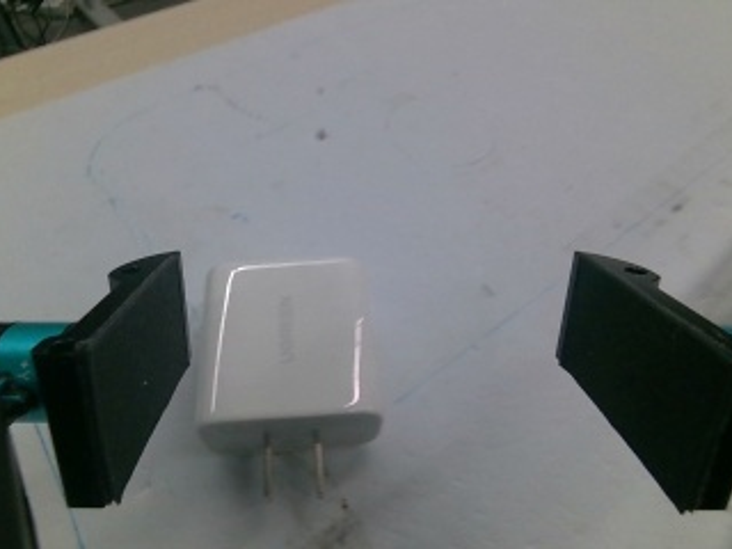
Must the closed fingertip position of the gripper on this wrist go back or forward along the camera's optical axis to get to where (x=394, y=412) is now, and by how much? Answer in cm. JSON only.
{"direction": "forward", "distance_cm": 3.5}

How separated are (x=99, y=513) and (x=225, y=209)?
0.365 feet

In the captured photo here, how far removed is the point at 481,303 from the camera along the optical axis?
0.175 meters

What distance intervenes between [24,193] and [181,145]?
0.065 meters

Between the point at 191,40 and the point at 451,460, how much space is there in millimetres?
249

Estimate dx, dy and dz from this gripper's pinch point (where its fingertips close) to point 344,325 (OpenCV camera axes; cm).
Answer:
(-0.7, 0.6, 2.1)

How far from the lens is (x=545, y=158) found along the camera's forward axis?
0.728 ft

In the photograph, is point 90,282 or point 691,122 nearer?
point 90,282

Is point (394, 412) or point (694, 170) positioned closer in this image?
point (394, 412)

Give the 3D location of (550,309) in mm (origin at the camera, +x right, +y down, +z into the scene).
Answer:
(63, 12, 175)

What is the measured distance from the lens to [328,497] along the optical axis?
0.437ft

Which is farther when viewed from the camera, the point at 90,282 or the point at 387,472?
the point at 90,282

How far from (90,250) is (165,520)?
0.329 feet

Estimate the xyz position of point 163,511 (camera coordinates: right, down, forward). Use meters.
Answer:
(-0.054, 0.063, 0.127)

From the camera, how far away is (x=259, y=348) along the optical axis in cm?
12.8

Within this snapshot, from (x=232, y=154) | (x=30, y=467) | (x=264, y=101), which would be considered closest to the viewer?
(x=30, y=467)

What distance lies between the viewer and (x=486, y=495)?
0.138m

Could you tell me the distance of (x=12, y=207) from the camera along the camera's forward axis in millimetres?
183

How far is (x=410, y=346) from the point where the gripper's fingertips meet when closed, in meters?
0.053

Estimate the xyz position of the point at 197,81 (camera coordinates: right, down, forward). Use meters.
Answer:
(-0.083, -0.095, 0.238)

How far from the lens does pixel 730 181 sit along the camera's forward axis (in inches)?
8.73

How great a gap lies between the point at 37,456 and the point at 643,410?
13.7 centimetres

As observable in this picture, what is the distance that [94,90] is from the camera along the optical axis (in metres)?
0.228

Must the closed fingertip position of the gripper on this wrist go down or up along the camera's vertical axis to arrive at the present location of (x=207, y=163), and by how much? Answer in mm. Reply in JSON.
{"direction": "up", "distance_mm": 54}

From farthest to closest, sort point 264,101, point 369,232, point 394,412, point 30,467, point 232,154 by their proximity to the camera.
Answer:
point 264,101 > point 232,154 > point 369,232 > point 394,412 > point 30,467

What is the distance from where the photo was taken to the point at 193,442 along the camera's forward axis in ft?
0.453

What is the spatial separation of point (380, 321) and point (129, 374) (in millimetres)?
99
